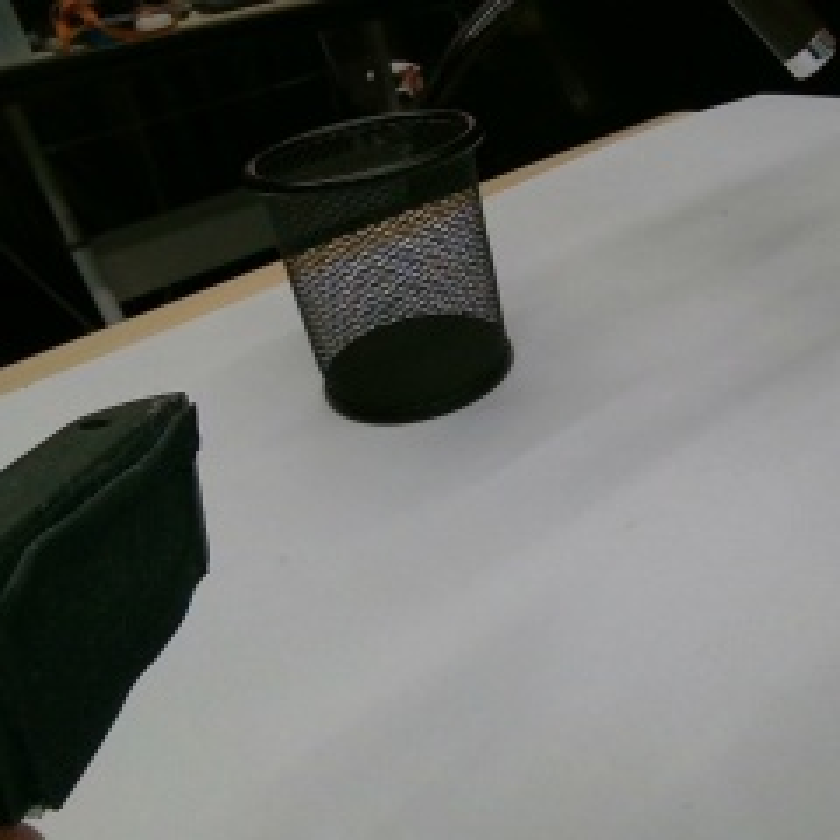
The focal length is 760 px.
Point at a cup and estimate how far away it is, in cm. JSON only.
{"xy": [365, 183], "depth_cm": 25.2}
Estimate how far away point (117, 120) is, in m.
1.701
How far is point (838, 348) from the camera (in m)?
0.303
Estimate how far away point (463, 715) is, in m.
0.188
